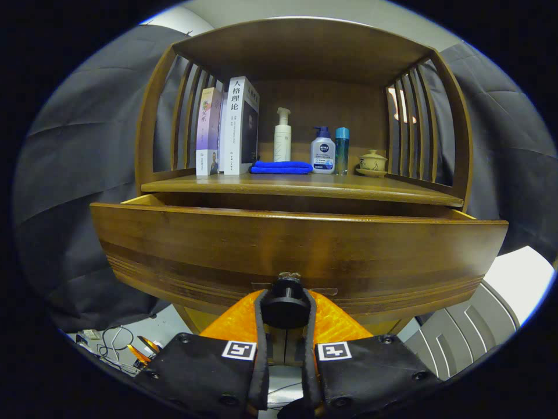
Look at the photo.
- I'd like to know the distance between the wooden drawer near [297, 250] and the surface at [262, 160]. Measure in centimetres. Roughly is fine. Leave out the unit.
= 46
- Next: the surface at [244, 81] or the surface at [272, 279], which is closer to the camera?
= surface at [272, 279]
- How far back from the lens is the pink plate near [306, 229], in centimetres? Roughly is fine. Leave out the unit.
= Not in the image
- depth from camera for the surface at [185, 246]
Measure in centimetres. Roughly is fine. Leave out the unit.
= 16
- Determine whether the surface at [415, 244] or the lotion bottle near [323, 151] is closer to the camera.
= surface at [415, 244]
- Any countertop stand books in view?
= Yes
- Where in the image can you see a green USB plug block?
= Not in the image
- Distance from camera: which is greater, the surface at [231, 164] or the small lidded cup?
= small lidded cup
